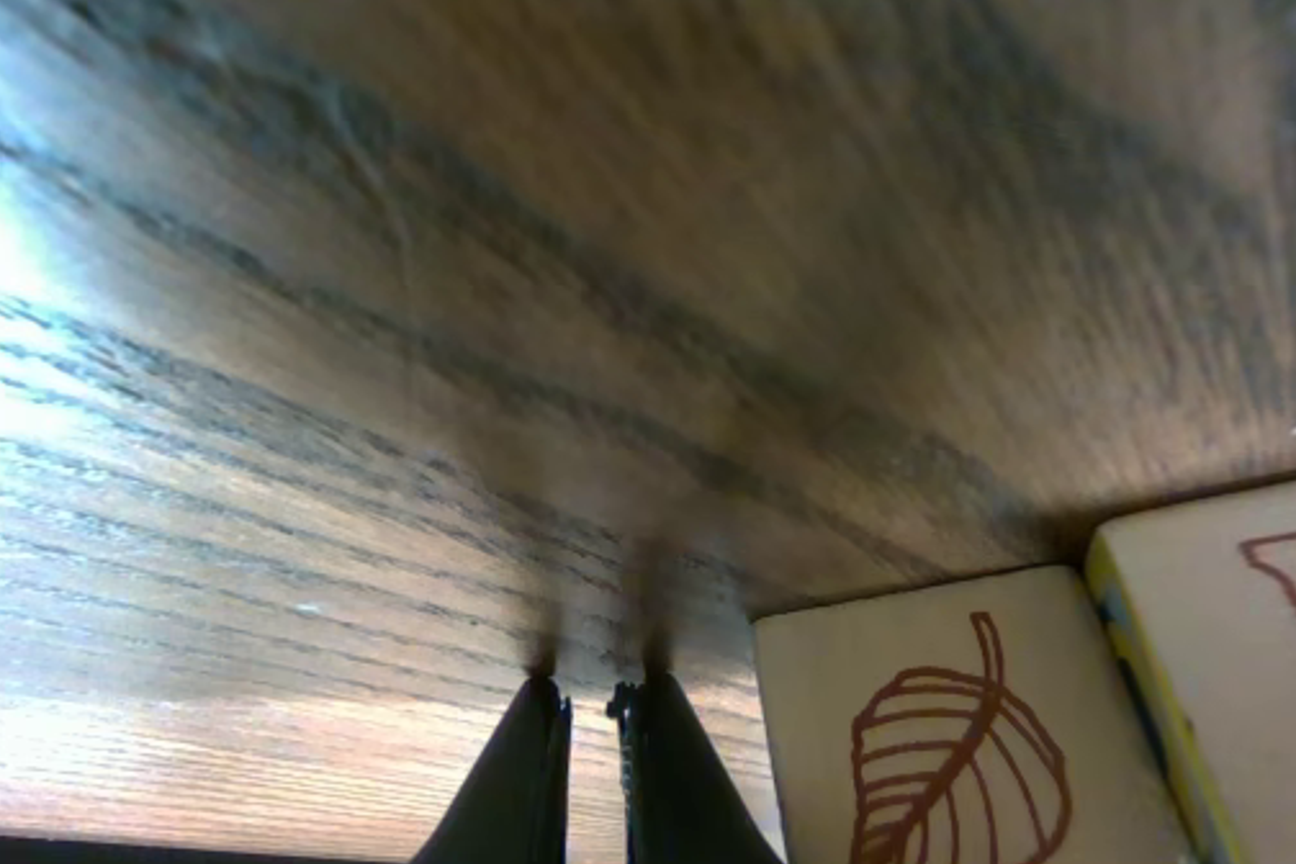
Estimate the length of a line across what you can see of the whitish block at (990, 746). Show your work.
Real size ≈ 2.7 cm
Endpoints: (776, 784), (1134, 722)
Size in the image = √((1134 - 776)² + (784 - 722)²) = 363 px
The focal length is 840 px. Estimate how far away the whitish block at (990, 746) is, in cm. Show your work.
Depth = focal length · real size / size in the image = 840 · 2.7 / 363 = 6.2 cm
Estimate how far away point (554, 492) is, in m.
0.057
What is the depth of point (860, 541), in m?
0.067
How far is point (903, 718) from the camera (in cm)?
6.8
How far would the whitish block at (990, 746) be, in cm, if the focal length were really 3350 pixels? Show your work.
Depth = focal length · real size / size in the image = 3350 · 2.7 / 363 = 24.9 cm
